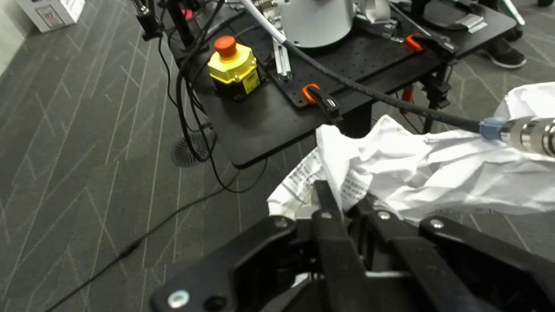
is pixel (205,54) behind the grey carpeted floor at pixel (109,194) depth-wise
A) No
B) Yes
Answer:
A
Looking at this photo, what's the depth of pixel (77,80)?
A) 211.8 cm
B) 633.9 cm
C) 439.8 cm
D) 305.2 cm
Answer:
A
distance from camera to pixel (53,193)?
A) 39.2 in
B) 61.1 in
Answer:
B
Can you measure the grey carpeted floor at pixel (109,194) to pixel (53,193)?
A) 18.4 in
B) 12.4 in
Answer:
B
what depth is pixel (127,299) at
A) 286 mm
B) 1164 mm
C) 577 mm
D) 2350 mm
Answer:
B
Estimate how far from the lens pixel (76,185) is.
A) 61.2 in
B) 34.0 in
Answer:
A
